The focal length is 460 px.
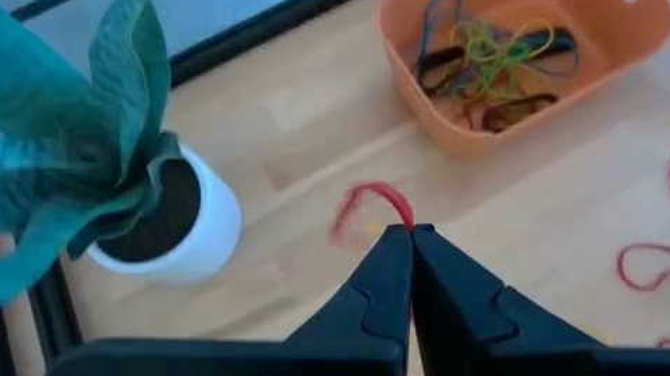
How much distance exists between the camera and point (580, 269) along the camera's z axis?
1.135 feet

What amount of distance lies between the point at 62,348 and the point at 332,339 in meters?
0.37

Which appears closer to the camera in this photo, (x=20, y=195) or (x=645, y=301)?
(x=20, y=195)

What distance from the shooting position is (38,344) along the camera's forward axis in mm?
372

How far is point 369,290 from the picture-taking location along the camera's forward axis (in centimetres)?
7.2

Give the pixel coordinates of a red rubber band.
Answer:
[373,201]

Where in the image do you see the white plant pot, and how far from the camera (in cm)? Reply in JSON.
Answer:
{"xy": [209, 225], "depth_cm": 32.4}

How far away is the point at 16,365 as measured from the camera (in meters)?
0.37

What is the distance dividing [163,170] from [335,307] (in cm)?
28.5

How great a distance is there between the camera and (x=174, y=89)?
43.6 centimetres

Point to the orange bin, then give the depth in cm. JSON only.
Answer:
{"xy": [631, 31], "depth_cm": 36.0}

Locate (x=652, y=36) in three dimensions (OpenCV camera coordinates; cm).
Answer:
(24.6, -11.7, 33.7)

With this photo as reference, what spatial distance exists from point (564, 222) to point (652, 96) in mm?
145

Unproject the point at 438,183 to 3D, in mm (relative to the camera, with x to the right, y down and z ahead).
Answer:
(87, -4, 379)

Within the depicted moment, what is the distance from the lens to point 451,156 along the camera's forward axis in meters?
0.39

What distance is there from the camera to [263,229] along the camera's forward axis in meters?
0.38

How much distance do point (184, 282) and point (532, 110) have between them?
0.32 meters

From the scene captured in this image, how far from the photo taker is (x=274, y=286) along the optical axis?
367 millimetres

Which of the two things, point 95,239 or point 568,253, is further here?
point 568,253

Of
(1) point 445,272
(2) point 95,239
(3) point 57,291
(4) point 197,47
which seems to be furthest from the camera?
(4) point 197,47
